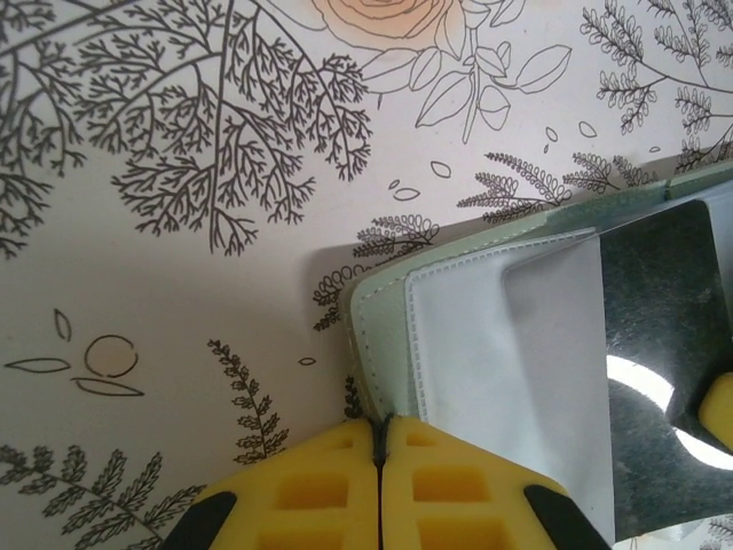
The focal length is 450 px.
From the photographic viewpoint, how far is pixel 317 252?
0.282 feet

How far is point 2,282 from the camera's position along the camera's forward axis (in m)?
0.065

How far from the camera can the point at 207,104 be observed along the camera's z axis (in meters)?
0.075

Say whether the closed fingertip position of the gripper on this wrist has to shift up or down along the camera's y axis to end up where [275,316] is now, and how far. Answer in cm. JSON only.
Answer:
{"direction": "up", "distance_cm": 2.7}

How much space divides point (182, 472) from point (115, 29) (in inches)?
2.91

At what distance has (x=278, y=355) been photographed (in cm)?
8.4

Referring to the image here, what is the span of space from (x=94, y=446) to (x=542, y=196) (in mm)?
107

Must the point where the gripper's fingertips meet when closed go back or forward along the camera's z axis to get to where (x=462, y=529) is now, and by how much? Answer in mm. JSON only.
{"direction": "back", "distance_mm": 37}

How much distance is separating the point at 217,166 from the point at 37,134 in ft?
0.084

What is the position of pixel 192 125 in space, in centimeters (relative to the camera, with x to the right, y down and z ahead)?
(-3.0, -2.5, 7.4)

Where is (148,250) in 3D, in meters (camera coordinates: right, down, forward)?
(-0.036, -0.004, 0.073)

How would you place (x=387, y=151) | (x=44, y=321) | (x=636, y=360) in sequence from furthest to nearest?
(x=636, y=360) > (x=387, y=151) > (x=44, y=321)

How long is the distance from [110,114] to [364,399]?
0.224 feet

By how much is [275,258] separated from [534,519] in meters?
0.058

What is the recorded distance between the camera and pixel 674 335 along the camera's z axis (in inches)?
4.50

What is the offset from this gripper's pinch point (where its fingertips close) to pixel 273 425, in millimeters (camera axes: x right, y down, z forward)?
(-20, -6, -8)

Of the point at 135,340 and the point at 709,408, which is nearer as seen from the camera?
the point at 135,340

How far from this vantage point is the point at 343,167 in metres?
0.087

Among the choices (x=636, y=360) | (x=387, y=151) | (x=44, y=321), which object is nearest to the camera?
(x=44, y=321)

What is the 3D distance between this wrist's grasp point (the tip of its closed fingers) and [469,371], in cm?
2.5

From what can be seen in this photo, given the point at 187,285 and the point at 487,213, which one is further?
the point at 487,213

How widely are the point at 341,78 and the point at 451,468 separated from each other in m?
0.072

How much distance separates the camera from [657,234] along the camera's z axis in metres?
0.109

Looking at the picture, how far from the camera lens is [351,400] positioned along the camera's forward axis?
9.2 centimetres

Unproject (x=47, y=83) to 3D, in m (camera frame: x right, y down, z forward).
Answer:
(-0.047, -0.028, 0.065)

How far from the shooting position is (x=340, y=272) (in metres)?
0.089

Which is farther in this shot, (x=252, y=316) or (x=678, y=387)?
(x=678, y=387)
